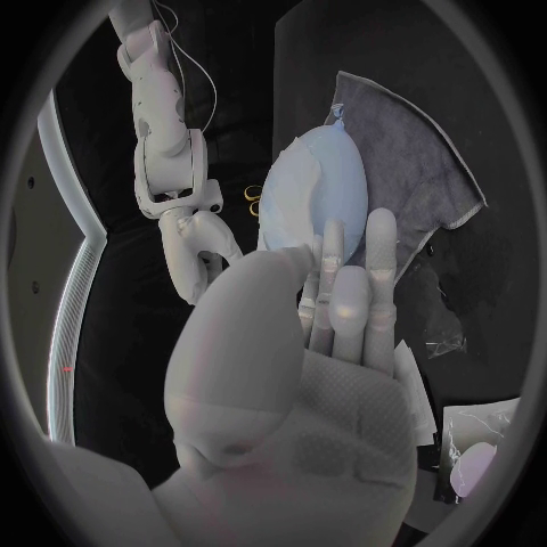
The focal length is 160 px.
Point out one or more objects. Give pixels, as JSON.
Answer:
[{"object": "balloon", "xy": [325, 184]}, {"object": "cloth", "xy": [416, 149]}]

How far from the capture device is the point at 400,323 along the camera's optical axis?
0.183 m

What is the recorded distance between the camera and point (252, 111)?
83.1 centimetres

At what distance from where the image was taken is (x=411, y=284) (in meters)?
0.159

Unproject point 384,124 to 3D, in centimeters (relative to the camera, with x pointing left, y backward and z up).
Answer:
(-14.4, -13.7, 16.0)

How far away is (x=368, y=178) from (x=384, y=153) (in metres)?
0.043

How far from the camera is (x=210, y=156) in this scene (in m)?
0.979

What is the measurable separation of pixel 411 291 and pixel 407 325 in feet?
0.142

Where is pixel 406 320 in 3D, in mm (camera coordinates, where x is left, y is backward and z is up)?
(-189, -174, -52)

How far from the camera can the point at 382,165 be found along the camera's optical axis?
0.165 meters

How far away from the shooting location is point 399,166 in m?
0.140

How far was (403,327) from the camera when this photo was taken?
0.178 m

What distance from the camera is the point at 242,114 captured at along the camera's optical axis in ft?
2.734
